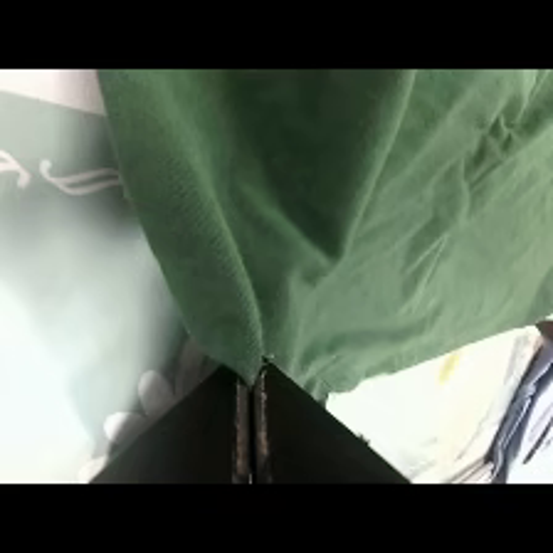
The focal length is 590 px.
At what distance from the camera does the surface at (18,188) appear? In cm, please. Tell me briefly.
Answer: The distance from the camera to the surface at (18,188) is 16.3 cm.
At what distance from the camera does the surface at (33,176) appear? In cm, please. Tell me briefly.
Answer: The distance from the camera to the surface at (33,176) is 16.4 cm.
At what distance from the camera does the surface at (62,206) appear? In cm, please. Tell me briefly.
Answer: The distance from the camera to the surface at (62,206) is 17.5 cm.
